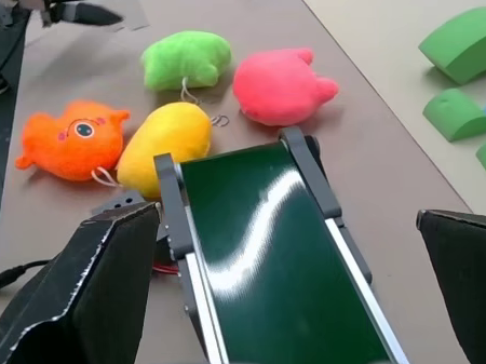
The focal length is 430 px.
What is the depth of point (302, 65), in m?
0.43
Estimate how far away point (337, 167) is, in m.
0.41
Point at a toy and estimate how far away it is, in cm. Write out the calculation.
Pixel: (278, 89)
Edges: (256, 53), (305, 119)
Size in pixels = √((305 - 256)² + (119 - 53)²) = 82 px
True size ≈ 8.4 cm
Distance = focal length · true size / size in pixels = 430 · 8.4 / 82 = 44.0 cm
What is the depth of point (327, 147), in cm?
43.1
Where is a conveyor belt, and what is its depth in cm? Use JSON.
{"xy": [292, 315], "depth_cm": 24.3}
